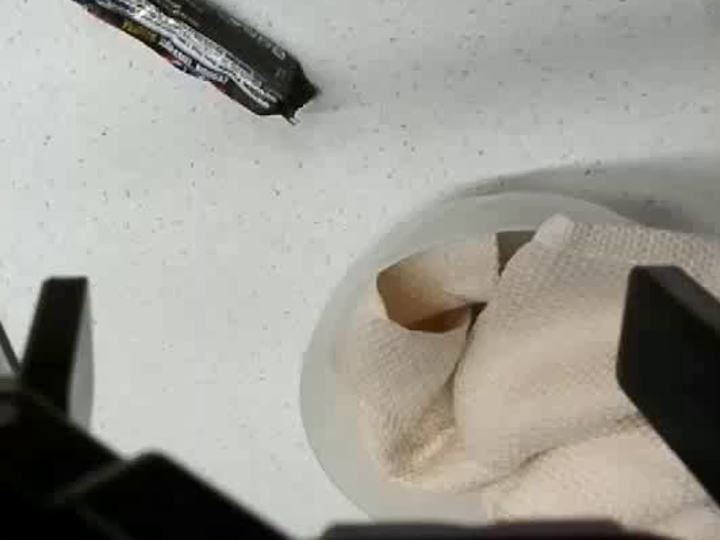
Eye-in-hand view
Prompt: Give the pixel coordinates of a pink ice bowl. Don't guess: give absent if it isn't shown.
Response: absent

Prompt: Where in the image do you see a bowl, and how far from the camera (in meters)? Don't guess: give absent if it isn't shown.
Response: (330, 401), 0.466m

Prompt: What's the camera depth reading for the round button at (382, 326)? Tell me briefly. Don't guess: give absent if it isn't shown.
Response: absent

